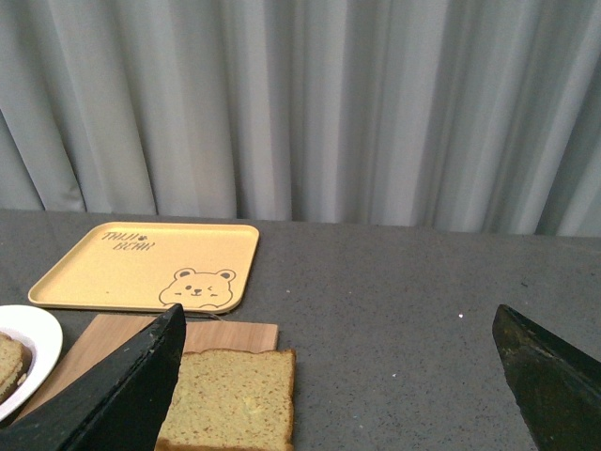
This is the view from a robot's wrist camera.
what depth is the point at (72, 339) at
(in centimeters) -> 46.5 centimeters
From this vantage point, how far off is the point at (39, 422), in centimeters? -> 6.1 centimeters
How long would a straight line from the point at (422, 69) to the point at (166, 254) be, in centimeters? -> 50.9 centimeters
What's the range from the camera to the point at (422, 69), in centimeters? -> 58.2 centimeters
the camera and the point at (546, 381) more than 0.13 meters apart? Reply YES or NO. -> NO
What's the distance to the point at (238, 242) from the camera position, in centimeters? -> 65.8 centimeters
